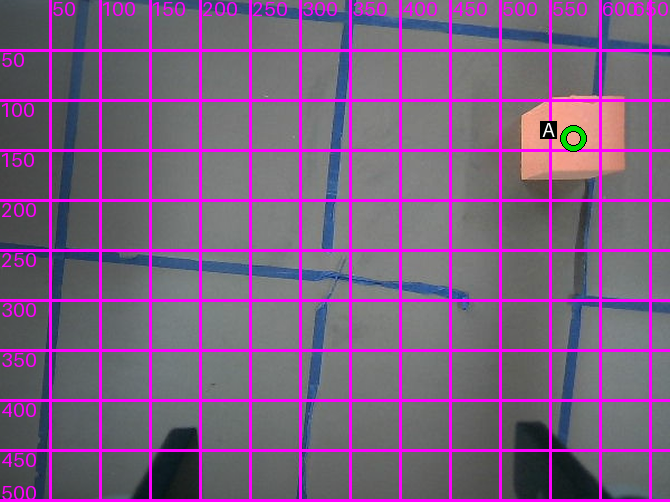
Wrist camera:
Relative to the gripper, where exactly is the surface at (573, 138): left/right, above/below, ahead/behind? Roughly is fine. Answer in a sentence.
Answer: That's 0.19 metres to the right, 0.12 metres up and 0.27 metres forward.
